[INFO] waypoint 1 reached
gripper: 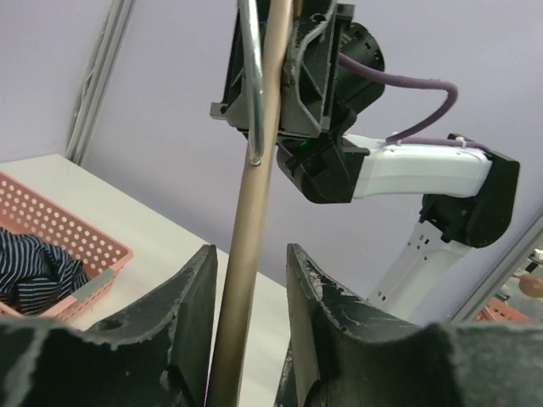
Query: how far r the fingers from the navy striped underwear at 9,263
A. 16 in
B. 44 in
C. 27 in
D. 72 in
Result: A.
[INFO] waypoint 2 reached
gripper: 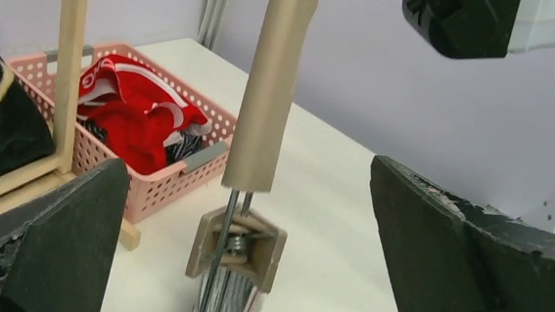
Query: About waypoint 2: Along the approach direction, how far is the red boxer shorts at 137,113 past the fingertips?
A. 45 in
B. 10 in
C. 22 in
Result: B.
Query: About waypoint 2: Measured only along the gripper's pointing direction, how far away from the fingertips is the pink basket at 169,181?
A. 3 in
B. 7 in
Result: B.
